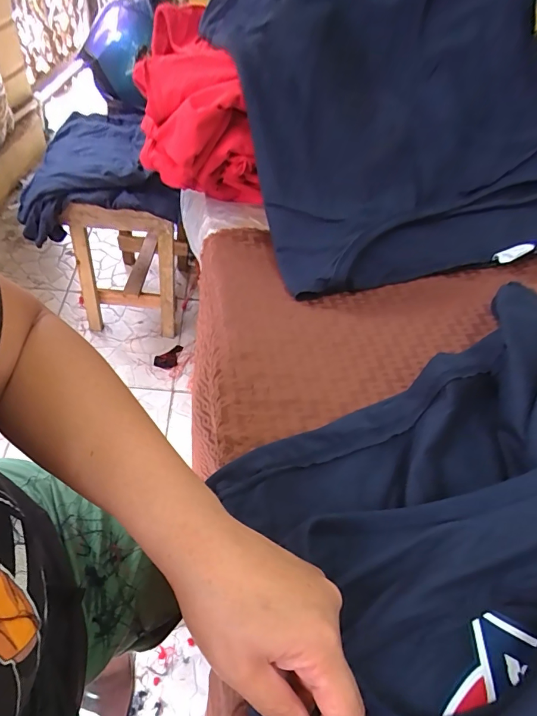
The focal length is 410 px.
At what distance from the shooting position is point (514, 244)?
0.563 metres

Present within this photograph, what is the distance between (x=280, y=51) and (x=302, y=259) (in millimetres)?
267

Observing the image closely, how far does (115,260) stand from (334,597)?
1648mm

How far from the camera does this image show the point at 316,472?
31.0cm

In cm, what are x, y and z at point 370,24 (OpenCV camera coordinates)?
(10.1, -35.7, 60.3)

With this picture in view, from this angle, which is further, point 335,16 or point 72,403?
point 335,16

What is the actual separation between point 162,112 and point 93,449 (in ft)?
1.541

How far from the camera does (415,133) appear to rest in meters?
0.557

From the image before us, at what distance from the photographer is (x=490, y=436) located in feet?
1.209

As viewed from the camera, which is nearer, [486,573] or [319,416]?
[486,573]

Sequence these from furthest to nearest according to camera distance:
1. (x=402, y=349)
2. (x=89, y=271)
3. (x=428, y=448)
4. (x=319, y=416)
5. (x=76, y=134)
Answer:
(x=89, y=271)
(x=76, y=134)
(x=402, y=349)
(x=319, y=416)
(x=428, y=448)

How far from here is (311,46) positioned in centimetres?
61.5

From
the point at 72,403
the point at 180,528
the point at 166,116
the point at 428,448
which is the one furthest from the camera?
the point at 166,116

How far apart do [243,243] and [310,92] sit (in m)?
0.168

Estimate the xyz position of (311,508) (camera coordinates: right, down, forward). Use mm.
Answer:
(29, 109, 276)

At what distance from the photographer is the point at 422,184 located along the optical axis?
1.793ft

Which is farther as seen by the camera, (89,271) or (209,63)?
(89,271)

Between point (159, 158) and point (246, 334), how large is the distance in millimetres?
286

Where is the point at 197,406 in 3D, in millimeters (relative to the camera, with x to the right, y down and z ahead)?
(-91, 68, 502)

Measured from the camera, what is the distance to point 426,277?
53.4 centimetres

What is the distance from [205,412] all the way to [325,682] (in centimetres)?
36.4

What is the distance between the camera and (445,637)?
22.7 cm

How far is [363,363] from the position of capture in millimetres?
419
